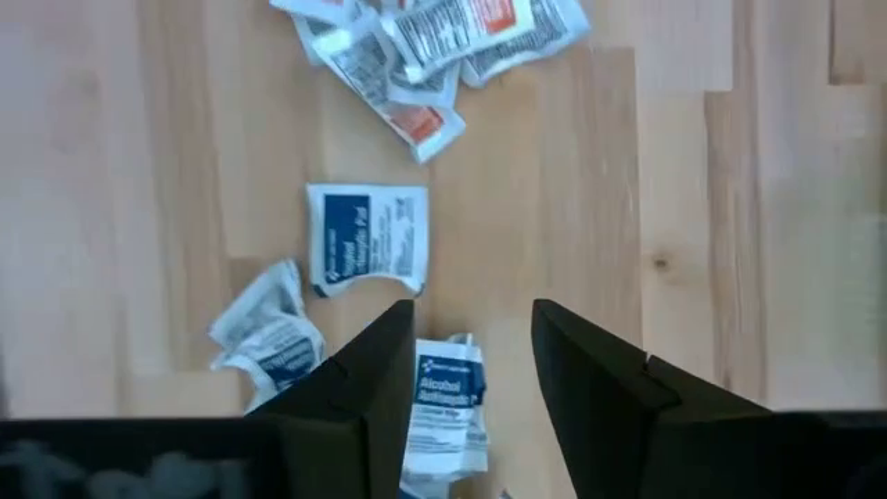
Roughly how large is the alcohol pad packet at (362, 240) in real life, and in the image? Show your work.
True span ≈ 4.8 cm
Opposite edges: (311, 240), (427, 240)
Span in the image = 427 - 311 = 116 px
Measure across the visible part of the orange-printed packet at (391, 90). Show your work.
True span ≈ 6.0 cm
Opposite edges: (342, 27), (439, 150)
Span in the image = sqrt((439 - 342)^2 + (150 - 27)^2) = 157 px
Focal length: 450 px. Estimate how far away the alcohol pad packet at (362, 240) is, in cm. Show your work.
Distance = focal length * true span / span in the image = 450 * 4.8 / 116 = 18.6 cm
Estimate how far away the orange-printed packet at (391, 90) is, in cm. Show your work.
Distance = focal length * true span / span in the image = 450 * 6.0 / 157 = 17.2 cm
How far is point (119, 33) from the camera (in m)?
0.18
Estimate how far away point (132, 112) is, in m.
0.18
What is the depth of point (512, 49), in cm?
18.2
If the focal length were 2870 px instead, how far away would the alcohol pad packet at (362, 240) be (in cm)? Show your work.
Distance = focal length * true span / span in the image = 2870 * 4.8 / 116 = 118.8 cm
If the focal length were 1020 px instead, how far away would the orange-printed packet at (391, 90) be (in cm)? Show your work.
Distance = focal length * true span / span in the image = 1020 * 6.0 / 157 = 39.0 cm
